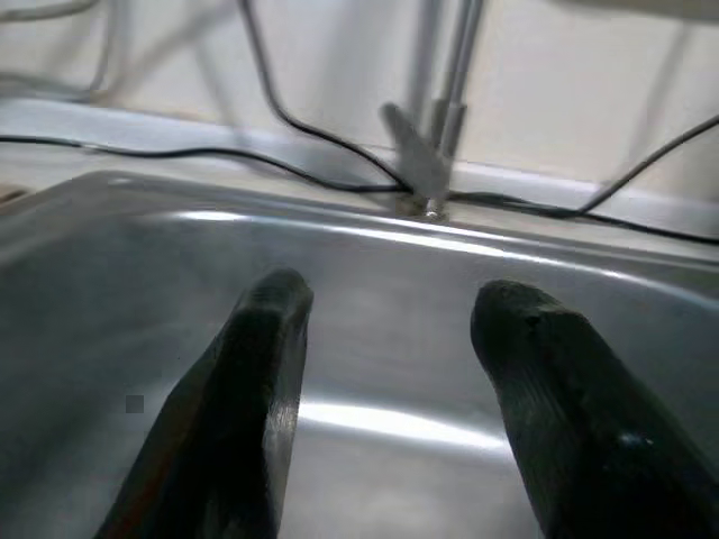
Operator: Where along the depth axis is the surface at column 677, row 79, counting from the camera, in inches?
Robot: Around 14.7in.
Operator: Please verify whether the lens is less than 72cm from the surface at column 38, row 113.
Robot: Yes
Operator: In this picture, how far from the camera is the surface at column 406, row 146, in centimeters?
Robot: The camera is 31.9cm from the surface at column 406, row 146.
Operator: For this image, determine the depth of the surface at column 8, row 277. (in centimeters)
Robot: It's roughly 22.0cm from the lens.
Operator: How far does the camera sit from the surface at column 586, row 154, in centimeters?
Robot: Looks like 40.0cm.
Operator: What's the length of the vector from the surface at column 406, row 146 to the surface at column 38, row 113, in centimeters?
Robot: About 31.6cm.
